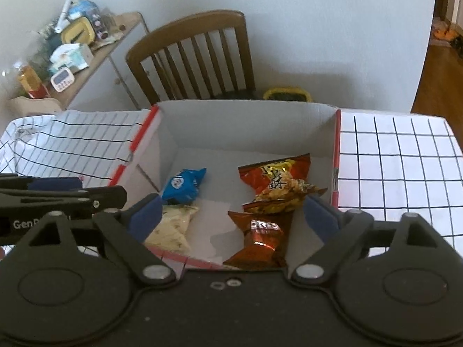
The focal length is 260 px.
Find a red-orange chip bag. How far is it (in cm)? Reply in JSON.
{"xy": [280, 180], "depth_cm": 31.0}
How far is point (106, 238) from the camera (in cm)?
6.9
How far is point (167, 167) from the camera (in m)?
0.439
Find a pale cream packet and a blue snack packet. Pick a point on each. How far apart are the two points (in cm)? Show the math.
Pale cream packet: pixel (171, 228), depth ≈ 33.0 cm
Blue snack packet: pixel (183, 184), depth ≈ 35.9 cm
Offset in the image plane ≈ 5.8 cm
Depth offset = 35.9 - 33.0 = 2.9 cm
Straight-line distance = √(offset in the image plane² + depth offset²) = √(5.8² + 2.9²) = 6.5 cm
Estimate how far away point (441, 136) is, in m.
0.359
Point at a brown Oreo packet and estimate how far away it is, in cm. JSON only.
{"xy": [260, 239], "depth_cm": 28.4}
